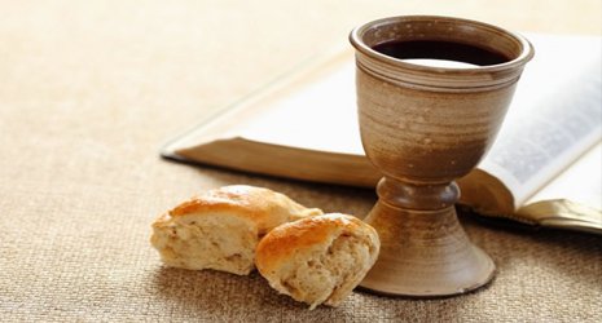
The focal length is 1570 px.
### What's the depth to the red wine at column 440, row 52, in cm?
84.2

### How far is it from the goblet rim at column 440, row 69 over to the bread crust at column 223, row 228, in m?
0.150

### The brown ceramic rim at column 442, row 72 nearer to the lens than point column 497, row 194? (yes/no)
Yes.

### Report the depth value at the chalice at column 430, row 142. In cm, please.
80.4

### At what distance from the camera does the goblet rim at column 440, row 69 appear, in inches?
30.5

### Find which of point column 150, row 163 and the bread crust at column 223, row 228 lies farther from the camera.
point column 150, row 163

